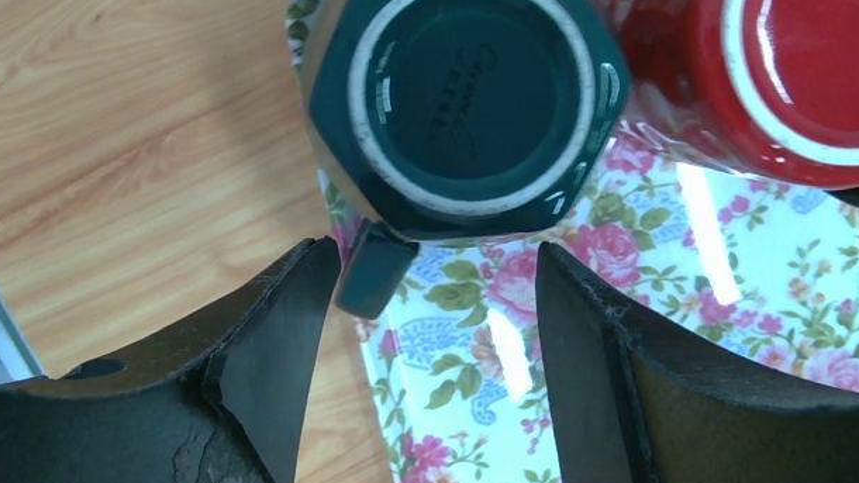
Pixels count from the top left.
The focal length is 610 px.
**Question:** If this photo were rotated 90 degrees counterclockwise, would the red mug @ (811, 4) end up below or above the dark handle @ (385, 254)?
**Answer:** above

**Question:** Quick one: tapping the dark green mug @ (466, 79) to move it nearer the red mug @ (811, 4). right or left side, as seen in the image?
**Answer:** left

